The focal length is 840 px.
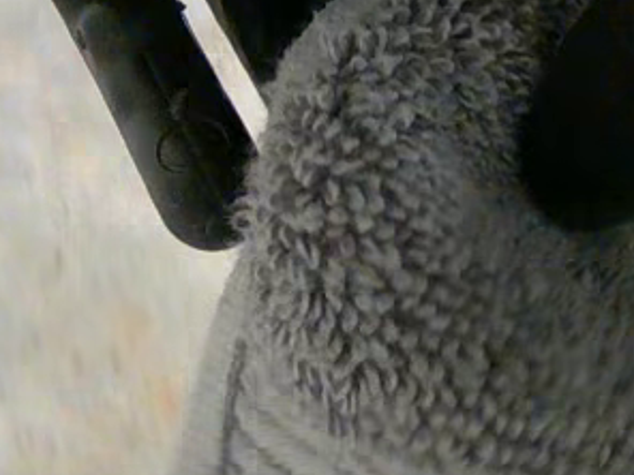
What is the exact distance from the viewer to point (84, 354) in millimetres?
589

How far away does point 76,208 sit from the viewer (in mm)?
635

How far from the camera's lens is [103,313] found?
59.9 cm

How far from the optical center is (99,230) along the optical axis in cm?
62.6
